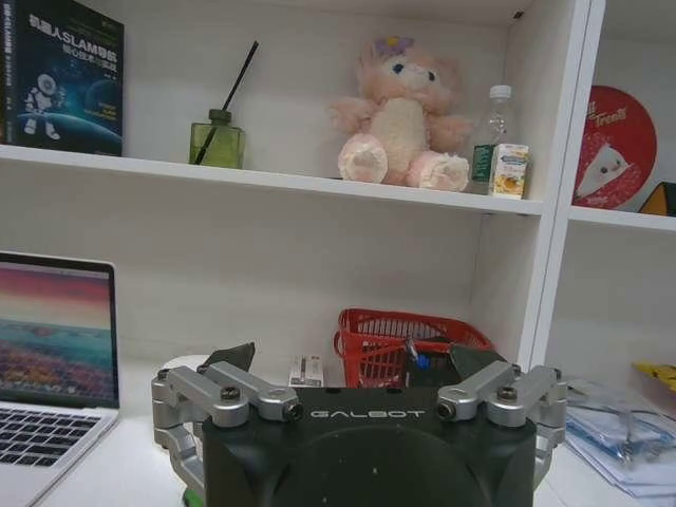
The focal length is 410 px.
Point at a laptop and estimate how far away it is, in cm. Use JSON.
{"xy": [59, 391], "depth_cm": 52.8}
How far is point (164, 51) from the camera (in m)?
0.76
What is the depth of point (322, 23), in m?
0.75
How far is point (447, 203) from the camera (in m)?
0.56
